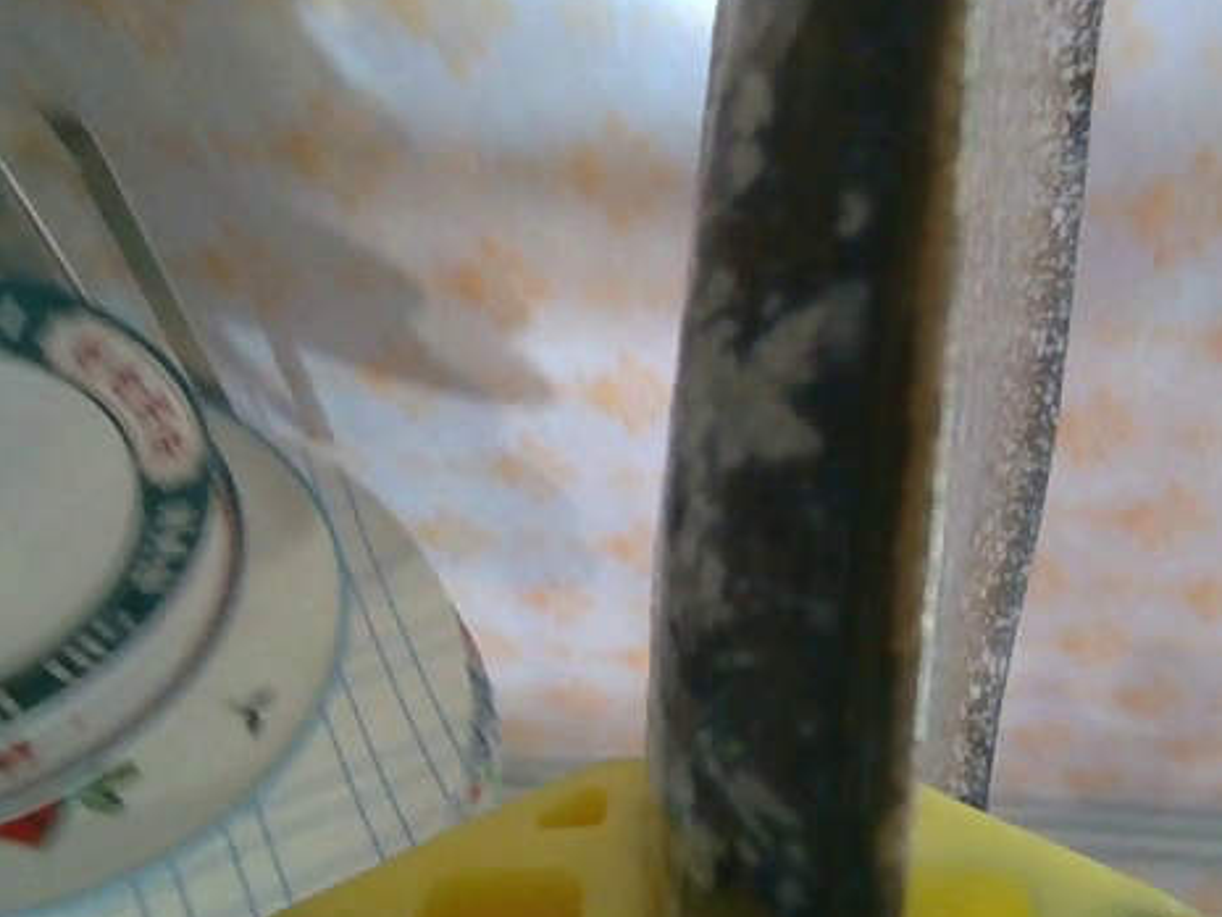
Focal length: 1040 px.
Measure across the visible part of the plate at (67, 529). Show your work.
Real span ≈ 15.4 cm
Opposite edges: (72, 300), (72, 755)
Apparent span = 755 − 300 = 455 px
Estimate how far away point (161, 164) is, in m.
0.456
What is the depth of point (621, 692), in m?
0.809
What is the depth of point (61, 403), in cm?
34.3
